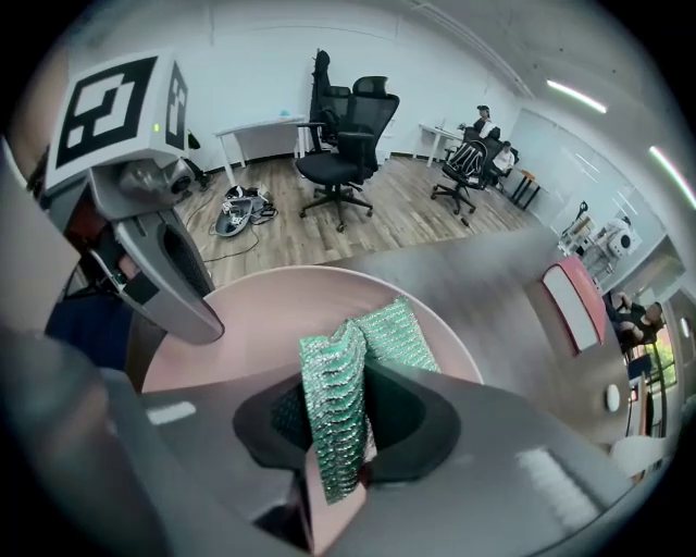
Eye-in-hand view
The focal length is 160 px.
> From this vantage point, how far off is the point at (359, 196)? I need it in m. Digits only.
1.65
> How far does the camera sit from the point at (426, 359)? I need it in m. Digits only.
0.11
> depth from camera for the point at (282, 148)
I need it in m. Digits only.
2.11
